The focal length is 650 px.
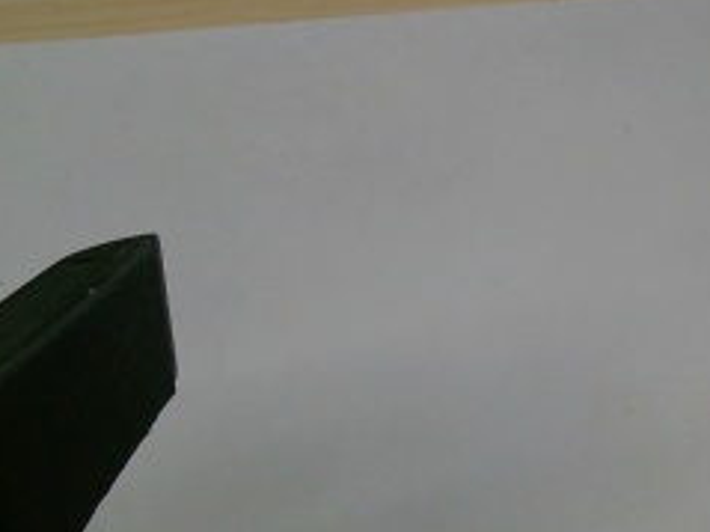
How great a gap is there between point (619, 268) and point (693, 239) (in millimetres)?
52

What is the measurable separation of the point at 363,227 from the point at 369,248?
0.043 feet

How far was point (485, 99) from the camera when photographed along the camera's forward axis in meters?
0.380

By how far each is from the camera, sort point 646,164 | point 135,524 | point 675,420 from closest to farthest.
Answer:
point 135,524, point 675,420, point 646,164

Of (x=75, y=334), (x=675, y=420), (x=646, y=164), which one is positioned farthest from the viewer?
(x=646, y=164)

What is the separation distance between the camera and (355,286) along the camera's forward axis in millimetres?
292

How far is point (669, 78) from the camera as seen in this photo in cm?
40.7

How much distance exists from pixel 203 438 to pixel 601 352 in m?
0.168

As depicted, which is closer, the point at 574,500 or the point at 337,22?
the point at 574,500

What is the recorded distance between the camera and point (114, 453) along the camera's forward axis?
0.080 m

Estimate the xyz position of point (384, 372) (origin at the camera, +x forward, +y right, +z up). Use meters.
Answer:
(0.265, 0.013, -0.044)

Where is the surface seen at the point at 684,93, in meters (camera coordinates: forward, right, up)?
(0.397, 0.216, 0.113)

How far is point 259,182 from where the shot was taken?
32.9 cm

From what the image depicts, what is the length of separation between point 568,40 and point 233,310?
11.89 inches

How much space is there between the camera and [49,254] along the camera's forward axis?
296mm

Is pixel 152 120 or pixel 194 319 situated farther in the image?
pixel 152 120

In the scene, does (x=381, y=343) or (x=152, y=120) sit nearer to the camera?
(x=381, y=343)

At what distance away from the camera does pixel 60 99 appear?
35.9 centimetres

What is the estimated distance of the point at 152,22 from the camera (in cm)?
43.8

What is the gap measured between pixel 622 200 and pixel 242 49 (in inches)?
9.48

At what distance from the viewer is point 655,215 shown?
328 mm

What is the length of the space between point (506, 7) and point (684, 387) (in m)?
0.303

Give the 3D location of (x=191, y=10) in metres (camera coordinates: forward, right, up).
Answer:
(0.449, -0.109, 0.173)
